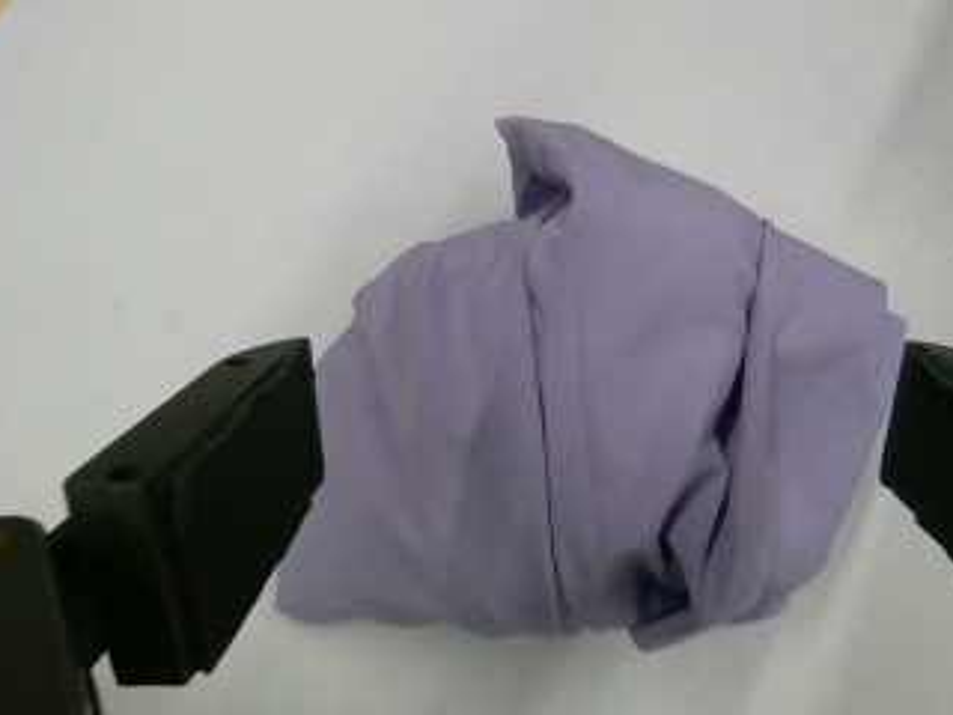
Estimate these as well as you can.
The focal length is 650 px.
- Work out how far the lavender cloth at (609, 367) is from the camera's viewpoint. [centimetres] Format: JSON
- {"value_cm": 13.2}
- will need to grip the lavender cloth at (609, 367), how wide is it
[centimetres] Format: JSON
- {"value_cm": 13.4}
